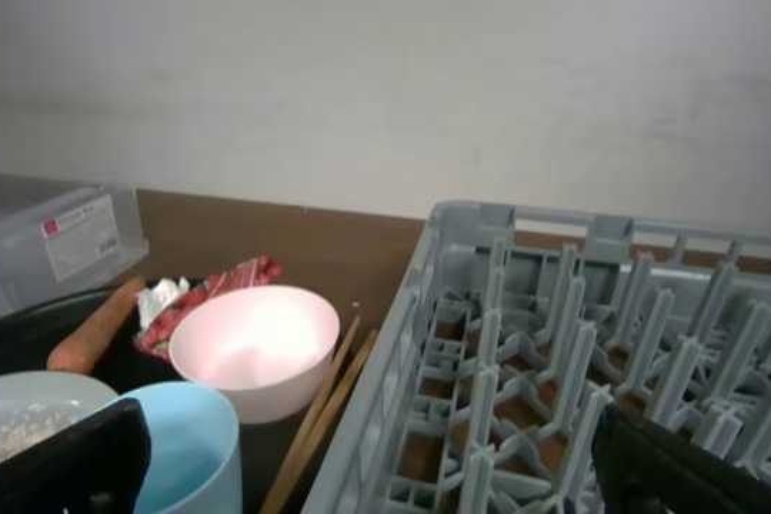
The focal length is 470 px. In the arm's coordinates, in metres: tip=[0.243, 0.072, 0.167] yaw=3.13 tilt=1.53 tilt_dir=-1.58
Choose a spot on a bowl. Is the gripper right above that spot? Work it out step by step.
Bowl: pixel (256, 347)
Where the gripper would land: below the image
Error right in the image ≈ -0.093 m
Error up in the image ≈ 0.238 m
Image right, in the arm's axes = (cos(yaw), sin(yaw)) = (cos(3.13), sin(3.13)) = (-1.000, 0.012)
Image up, in the arm's axes = (-sin(yaw), cos(yaw)) = (-0.012, -1.000)
Move = error right × image right + error up × image up = -0.093 × (-1.000, 0.012) + 0.238 × (-0.012, -1.000) = (0.090, -0.239) m
Target = tip + move = (0.243, 0.072) + (0.090, -0.239) = (0.333, -0.167) m
Length of the move = √(0.090² + (-0.239)²) = 0.255 m
Lined up (within 0.02 m)? 0.255 ≥ 0.02, so no
